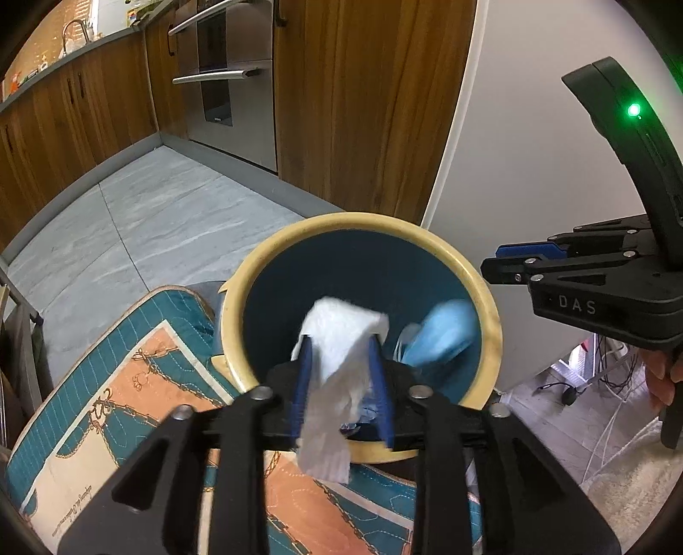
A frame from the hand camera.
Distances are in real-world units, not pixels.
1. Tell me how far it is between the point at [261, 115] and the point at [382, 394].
Approx. 678 millimeters.
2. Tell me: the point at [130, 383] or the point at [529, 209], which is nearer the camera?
The point at [130, 383].
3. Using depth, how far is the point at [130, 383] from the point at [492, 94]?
Approx. 451 millimeters.
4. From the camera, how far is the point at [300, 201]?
Approx. 672 millimeters.
